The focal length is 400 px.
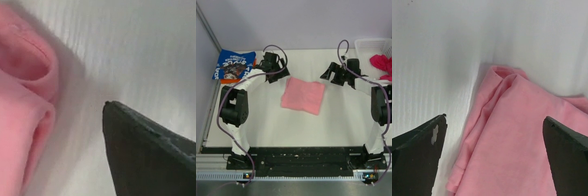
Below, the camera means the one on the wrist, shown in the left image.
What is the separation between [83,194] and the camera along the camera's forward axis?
0.703 feet

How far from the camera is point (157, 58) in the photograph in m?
0.186

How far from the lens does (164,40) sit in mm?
183

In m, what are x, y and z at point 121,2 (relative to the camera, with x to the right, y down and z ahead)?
(0.010, -0.043, 0.188)

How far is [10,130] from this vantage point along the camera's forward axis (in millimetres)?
194

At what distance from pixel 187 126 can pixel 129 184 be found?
0.062 meters

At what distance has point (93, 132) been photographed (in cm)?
20.6

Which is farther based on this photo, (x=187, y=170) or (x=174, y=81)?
(x=174, y=81)

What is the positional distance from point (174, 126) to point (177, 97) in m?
0.013

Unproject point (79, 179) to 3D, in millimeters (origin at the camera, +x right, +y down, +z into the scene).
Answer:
(-10, 41, 214)

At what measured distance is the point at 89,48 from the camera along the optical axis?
19.9 cm

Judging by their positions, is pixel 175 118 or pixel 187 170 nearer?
pixel 187 170

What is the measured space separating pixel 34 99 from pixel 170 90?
2.34 inches

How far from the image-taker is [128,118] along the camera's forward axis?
0.133m

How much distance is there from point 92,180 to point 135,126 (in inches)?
3.60

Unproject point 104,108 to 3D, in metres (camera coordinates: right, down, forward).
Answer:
(0.002, 0.004, 0.156)

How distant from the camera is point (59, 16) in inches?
8.01

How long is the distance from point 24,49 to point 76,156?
6.1 centimetres

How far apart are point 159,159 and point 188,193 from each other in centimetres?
1.5

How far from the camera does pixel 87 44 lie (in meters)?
0.199
